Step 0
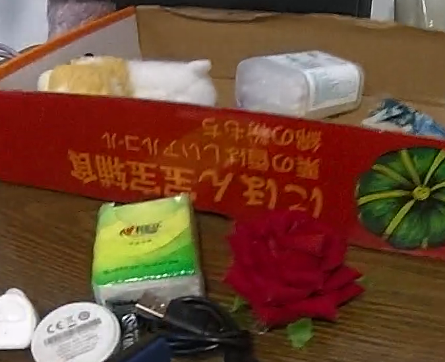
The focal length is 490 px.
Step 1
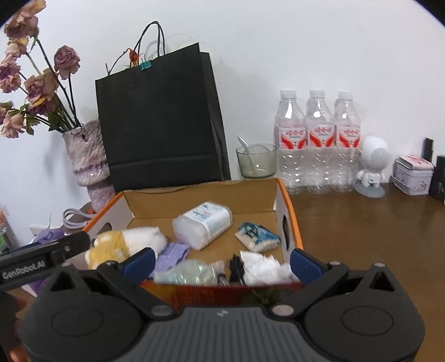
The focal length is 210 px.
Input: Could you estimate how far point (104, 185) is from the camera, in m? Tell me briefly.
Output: Roughly 0.455 metres from the viewpoint.
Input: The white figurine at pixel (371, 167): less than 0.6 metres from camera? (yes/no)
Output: yes
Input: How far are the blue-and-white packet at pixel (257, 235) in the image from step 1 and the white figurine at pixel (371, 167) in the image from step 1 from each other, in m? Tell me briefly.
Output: Approximately 0.310 metres.
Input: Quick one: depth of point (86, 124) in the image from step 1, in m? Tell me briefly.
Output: Approximately 0.372 metres.
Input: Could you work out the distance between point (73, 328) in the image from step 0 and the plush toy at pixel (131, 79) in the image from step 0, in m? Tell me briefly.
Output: Estimated: 0.199 metres.
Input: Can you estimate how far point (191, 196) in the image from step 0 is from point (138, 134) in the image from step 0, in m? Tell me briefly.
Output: Around 0.044 metres.
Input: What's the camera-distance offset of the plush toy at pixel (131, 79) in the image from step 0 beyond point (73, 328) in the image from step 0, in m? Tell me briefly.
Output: 0.148 metres farther.
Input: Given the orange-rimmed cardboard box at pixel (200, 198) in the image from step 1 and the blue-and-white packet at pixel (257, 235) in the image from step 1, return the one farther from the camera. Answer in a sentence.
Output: The orange-rimmed cardboard box is more distant.
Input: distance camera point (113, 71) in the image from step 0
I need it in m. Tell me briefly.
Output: About 0.331 metres from the camera.
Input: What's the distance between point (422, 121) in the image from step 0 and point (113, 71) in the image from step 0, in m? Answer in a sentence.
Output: That's roughly 0.221 metres.
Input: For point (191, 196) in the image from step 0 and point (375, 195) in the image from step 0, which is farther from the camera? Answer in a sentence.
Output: Point (191, 196) in the image from step 0 is the farther one.
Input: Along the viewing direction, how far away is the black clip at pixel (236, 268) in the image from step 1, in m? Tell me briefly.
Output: 0.254 metres or so.
